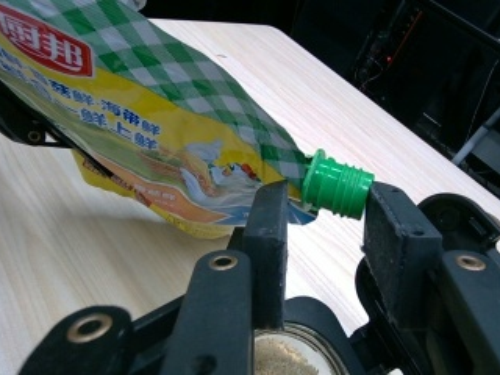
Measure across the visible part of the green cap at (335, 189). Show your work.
Actual size ≈ 1.6 cm
Endpoints: (329, 208), (344, 164)
Size in pixels = √((344 − 329)² + (208 − 164)²) = 46 px
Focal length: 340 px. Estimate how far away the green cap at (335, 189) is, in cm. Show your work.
Depth = focal length × actual size / size in pixels = 340 × 1.6 / 46 = 11.8 cm
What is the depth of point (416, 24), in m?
1.872
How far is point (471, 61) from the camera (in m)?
1.785
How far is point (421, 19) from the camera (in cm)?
184.2
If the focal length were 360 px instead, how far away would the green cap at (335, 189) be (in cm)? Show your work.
Depth = focal length × actual size / size in pixels = 360 × 1.6 / 46 = 12.5 cm
